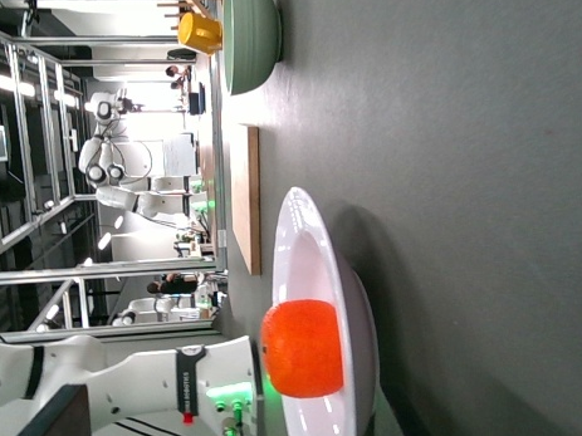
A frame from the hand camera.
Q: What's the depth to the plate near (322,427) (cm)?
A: 35.6 cm from the camera.
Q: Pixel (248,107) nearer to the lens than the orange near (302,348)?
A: No
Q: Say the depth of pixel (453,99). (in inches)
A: Roughly 8.0 in.
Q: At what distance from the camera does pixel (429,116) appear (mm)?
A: 222 mm.
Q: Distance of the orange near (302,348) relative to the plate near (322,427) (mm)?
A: Approximately 81 mm.
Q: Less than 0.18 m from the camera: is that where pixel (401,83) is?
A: No
